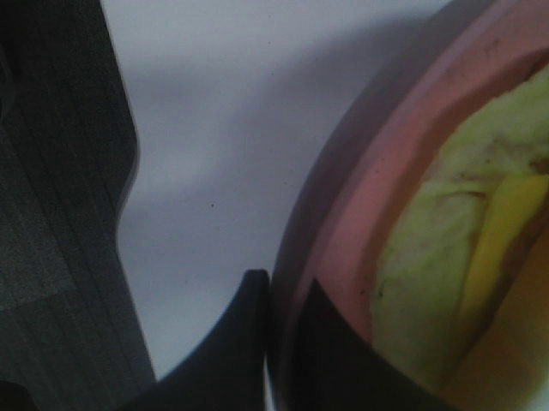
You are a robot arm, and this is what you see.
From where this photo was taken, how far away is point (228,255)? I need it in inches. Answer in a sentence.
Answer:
Point (228,255) has a depth from the camera of 10.0 inches.
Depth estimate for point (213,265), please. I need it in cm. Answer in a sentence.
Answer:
From the viewpoint of this photo, point (213,265) is 25.4 centimeters away.
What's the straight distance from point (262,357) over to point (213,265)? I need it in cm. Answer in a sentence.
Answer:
In the real scene, point (262,357) and point (213,265) are separated by 17.0 centimeters, point to point.
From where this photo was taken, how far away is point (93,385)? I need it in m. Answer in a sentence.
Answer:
The camera sees point (93,385) at a depth of 1.220 meters.
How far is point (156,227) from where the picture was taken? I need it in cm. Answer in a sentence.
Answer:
In camera coordinates, point (156,227) has a depth of 23.5 centimeters.
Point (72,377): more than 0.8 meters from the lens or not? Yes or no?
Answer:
yes
